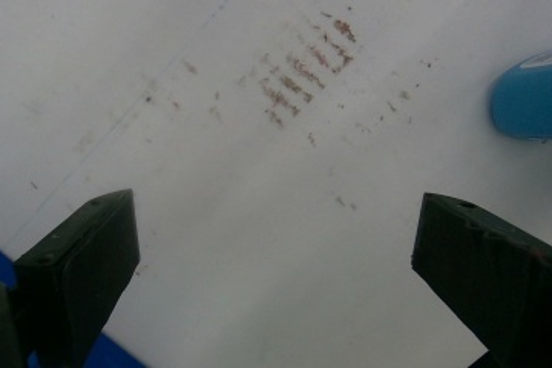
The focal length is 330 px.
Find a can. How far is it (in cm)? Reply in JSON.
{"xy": [532, 95], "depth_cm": 17.3}
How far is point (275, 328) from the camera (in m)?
0.235
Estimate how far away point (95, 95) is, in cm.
20.5
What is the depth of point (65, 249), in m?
0.064
